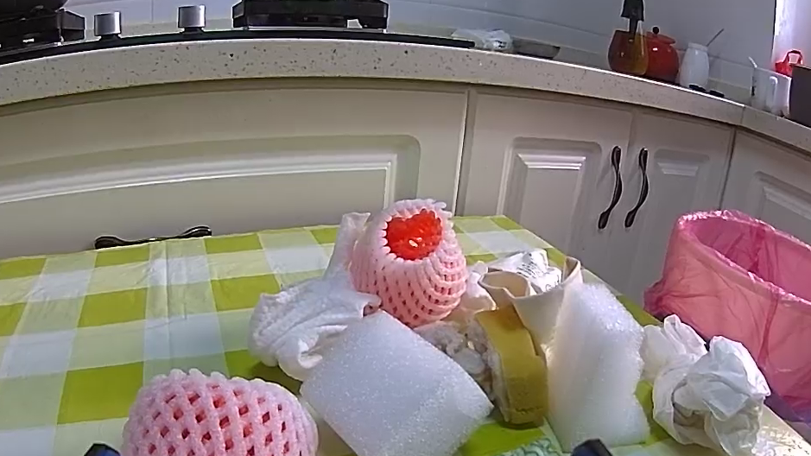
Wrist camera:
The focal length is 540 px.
Judging by the image, how wide do you think the white foam block at (395, 400) is? 7.9 cm
Give me the range from the camera to the white foam block at (395, 400). 23.4 cm
